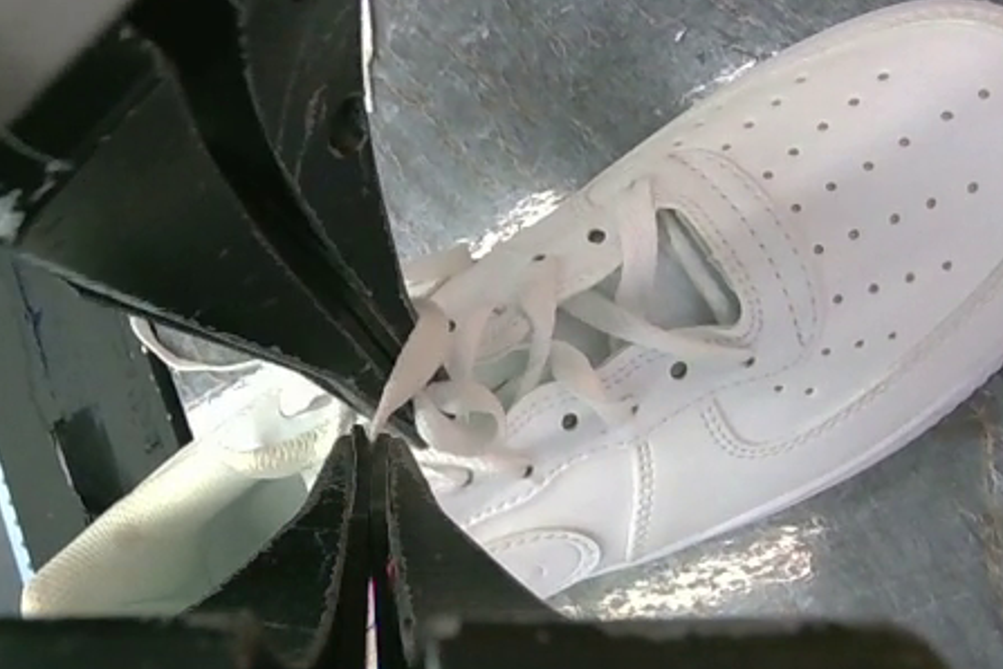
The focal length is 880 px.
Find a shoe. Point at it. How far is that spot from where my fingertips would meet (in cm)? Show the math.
Where the fingertips would meet: pixel (375, 459), depth ≈ 14.9 cm
Shoe: pixel (797, 277), depth ≈ 17.8 cm
Ahead = object depth - fingertip depth = 17.8 - 14.9 = 2.9 cm
Right of the fingertips ≈ 8.6 cm
Down from the fingertips ≈ -3.3 cm
Distance = sqrt(ahead^2 + right^2 + down^2) = sqrt(2.9^2 + 8.6^2 + (-3.3)^2) = 9.7 cm
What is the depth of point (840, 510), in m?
0.23
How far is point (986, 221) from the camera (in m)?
0.17
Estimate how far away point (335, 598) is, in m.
0.08
